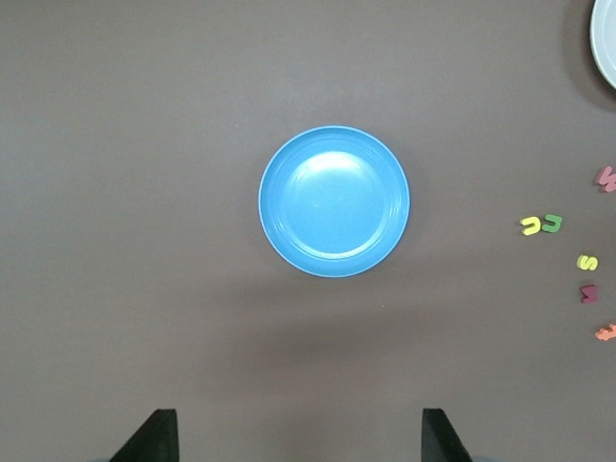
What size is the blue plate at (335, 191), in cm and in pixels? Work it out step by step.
Real size ≈ 19.6 cm
Opposite edges: (334, 126), (334, 276)
Size in the image = 276 - 126 = 150 px
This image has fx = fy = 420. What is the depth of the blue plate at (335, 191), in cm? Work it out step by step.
Distance from the camera = focal length · real size / size in the image = 420 · 19.6 / 150 = 54.9 cm
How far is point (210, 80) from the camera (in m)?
0.533
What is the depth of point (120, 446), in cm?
63.7
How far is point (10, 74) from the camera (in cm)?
53.1
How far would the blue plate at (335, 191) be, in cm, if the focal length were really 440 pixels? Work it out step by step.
Distance from the camera = focal length · real size / size in the image = 440 · 19.6 / 150 = 57.5 cm
